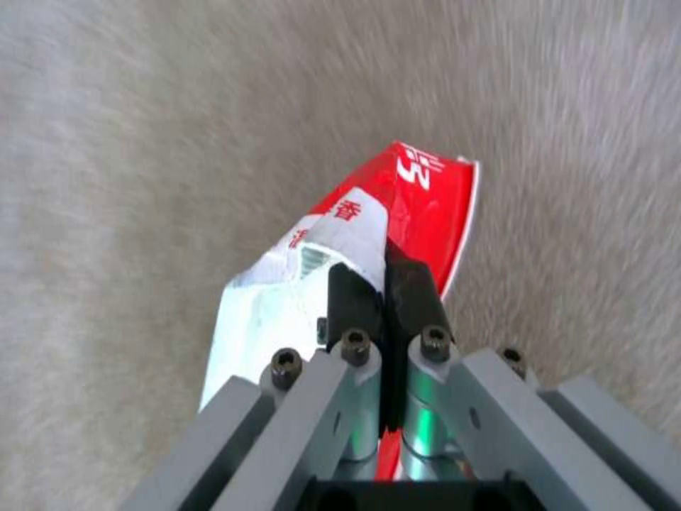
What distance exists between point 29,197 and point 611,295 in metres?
0.391

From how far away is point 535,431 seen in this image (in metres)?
0.063

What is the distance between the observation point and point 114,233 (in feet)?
0.809

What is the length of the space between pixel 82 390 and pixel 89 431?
0.025 meters

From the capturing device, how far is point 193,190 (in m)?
0.223

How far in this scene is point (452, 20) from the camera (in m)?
0.172

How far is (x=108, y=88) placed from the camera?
0.789 ft

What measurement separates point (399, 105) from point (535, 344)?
0.113m

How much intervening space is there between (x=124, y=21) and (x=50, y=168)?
0.106m

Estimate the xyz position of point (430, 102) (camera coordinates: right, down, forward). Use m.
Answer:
(0.045, -0.060, 0.177)

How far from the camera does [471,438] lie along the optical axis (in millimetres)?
79

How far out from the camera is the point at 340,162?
0.633 feet

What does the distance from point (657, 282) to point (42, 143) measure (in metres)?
0.393

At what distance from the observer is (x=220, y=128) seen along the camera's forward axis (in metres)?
0.215

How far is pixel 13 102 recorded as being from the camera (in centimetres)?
26.9

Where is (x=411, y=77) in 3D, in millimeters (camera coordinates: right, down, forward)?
(36, -70, 179)

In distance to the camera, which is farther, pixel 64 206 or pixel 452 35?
pixel 64 206

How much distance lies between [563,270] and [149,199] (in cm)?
25.0

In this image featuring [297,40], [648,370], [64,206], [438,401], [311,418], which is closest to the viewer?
[311,418]

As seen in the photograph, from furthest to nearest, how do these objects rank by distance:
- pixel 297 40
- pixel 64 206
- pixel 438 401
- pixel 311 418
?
pixel 64 206, pixel 297 40, pixel 438 401, pixel 311 418

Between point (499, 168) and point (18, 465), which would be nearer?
point (499, 168)

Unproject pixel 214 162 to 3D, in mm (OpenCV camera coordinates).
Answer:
(-80, -45, 218)

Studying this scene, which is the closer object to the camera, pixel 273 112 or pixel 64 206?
pixel 273 112
